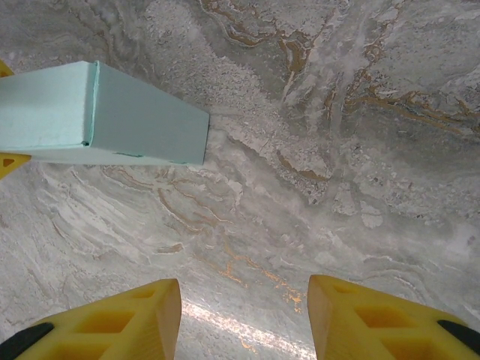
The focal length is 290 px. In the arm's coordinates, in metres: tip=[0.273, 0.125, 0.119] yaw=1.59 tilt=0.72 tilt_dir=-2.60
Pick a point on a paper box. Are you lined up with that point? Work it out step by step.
Paper box: pixel (97, 112)
Spot straight below the gripper: (309, 259)
Gap right in the image ≈ -0.075 m
Gap up in the image ≈ 0.074 m
Image right, in the arm's axes = (cos(yaw), sin(yaw)) = (cos(1.59), sin(1.59)) = (-0.019, 1.000)
Image up, in the arm's axes = (-sin(yaw), cos(yaw)) = (-1.000, -0.019)
Move = gap right × image right + gap up × image up = -0.075 × (-0.019, 1.000) + 0.074 × (-1.000, -0.019) = (-0.073, -0.076) m
Goal = tip + move = (0.273, 0.125) + (-0.073, -0.076) = (0.200, 0.049) m
Length of the move = √((-0.073)² + (-0.076)²) = 0.105 m
Lined up (within 0.02 m)? 0.105 ≥ 0.02, so no
